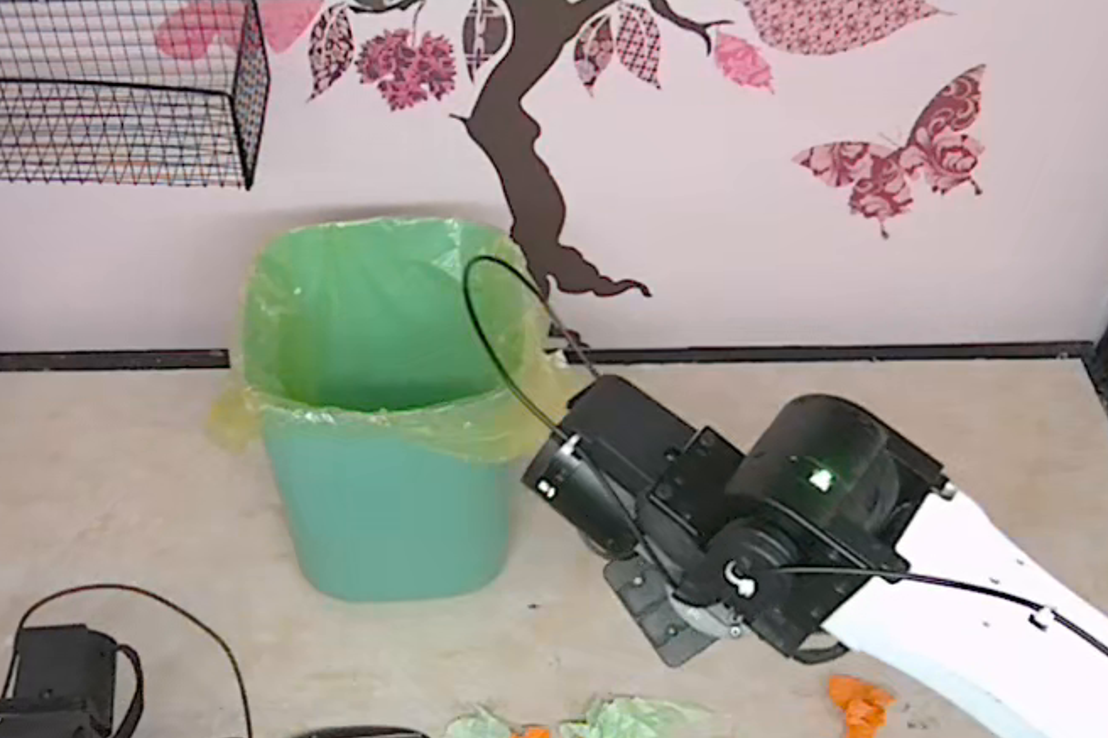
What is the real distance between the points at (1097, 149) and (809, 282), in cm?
28.1
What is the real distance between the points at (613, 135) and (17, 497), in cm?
63.7
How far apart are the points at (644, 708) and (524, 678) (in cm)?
10.1
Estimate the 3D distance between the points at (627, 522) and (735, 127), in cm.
66.5
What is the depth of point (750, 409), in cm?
119.6
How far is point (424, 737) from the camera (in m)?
0.97
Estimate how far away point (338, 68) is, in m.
1.04
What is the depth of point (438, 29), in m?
1.01
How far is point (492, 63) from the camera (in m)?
1.04
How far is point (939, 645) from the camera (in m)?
0.46
